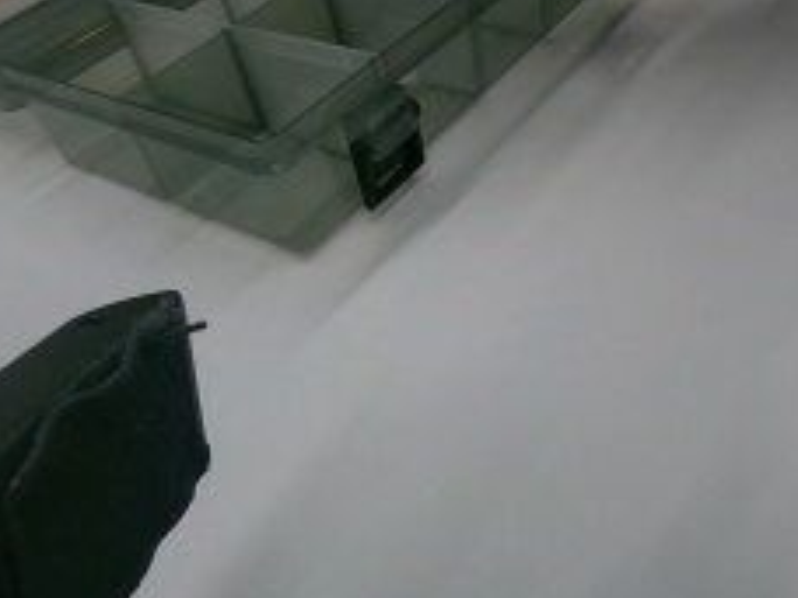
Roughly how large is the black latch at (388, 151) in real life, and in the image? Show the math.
Physical span ≈ 2.9 cm
Edge pixels: (378, 99), (396, 188)
Span in the image = √((396 − 378)² + (188 − 99)²) = 91 px
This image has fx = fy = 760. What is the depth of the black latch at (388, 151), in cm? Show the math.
Depth = focal length × physical span / span in the image = 760 × 2.9 / 91 = 24.2 cm
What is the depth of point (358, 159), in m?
0.22
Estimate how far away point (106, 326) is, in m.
0.09
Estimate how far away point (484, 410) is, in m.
0.19
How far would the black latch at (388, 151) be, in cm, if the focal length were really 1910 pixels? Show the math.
Depth = focal length × physical span / span in the image = 1910 × 2.9 / 91 = 60.9 cm
